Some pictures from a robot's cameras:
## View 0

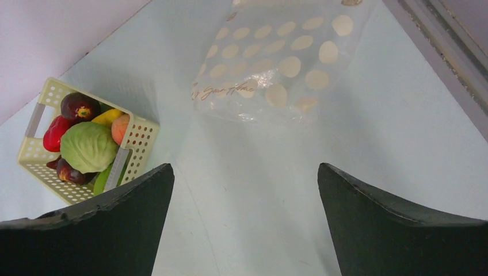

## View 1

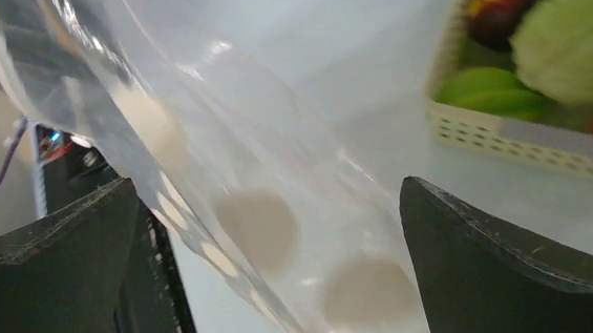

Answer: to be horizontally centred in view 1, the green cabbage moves left.
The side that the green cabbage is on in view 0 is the left.
